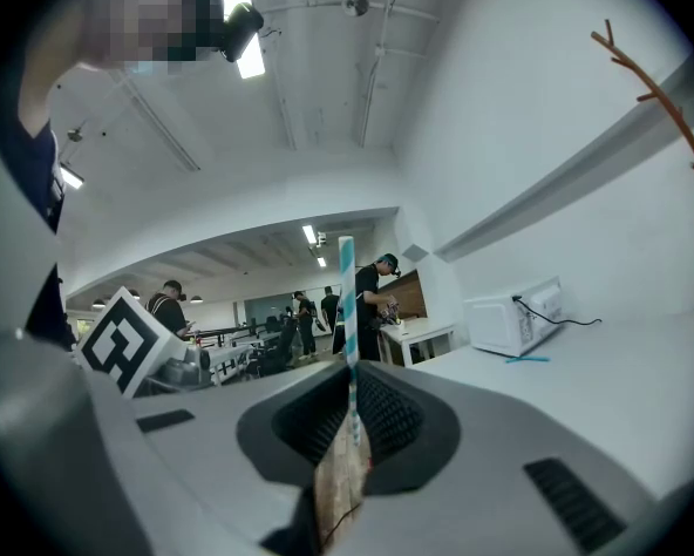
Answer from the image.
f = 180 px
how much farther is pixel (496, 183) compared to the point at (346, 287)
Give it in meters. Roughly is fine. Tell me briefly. Depth difference is 0.7m.
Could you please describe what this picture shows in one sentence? A wide-angle view from a gripper shows a striped stick-like object between its jaws, with several people standing in a white-walled room with tables and equipment behind it.
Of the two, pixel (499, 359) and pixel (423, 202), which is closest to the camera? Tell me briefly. Should be pixel (499, 359).
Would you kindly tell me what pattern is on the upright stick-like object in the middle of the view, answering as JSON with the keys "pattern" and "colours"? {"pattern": "diagonal stripes", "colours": ["teal", "white"]}
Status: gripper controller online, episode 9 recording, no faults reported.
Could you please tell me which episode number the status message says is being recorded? Episode 9.
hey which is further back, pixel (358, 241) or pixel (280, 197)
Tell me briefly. I think pixel (358, 241).
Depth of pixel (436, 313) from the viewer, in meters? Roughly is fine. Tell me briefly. About 1.8m from the camera.
